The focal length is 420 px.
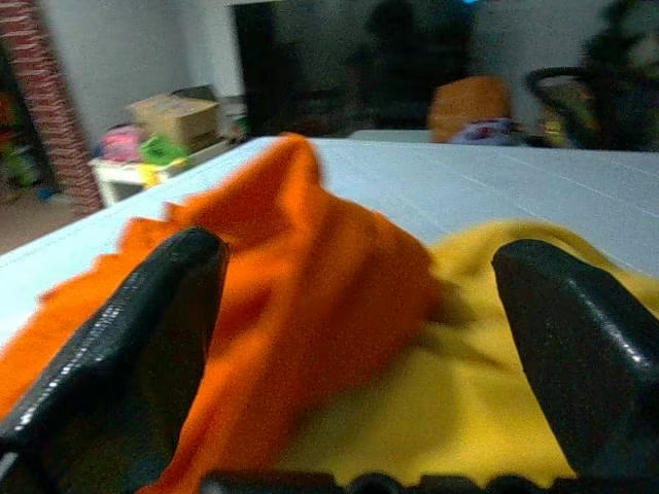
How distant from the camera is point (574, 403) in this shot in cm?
7.3

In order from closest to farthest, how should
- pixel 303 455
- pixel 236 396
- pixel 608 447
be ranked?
pixel 608 447 < pixel 236 396 < pixel 303 455

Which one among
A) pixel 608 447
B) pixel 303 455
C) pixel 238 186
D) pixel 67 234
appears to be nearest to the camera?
pixel 608 447

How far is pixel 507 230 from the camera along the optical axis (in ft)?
0.759

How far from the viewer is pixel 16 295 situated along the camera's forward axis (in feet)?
1.143

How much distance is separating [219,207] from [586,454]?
0.160m

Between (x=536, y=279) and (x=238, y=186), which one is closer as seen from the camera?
(x=536, y=279)

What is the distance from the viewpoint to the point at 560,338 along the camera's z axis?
77 millimetres

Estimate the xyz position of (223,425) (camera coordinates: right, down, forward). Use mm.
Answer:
(-29, 50, 113)

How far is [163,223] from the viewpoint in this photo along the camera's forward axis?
0.258m

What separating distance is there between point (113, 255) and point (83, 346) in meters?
0.216

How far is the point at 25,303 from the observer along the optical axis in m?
0.338

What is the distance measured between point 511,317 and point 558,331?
20 mm

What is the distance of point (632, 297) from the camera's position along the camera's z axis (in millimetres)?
72

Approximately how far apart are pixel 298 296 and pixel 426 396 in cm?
7.0

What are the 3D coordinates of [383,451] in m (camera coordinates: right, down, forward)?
(0.019, 0.075, 0.149)

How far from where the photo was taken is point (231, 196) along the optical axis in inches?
7.54

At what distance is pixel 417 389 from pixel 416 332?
24 mm

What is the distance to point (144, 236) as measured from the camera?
10.25 inches

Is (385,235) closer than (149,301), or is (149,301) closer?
(149,301)

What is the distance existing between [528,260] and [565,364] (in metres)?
0.024

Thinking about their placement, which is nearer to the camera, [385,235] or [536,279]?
[536,279]

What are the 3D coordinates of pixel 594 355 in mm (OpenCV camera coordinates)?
(43, 18, 67)
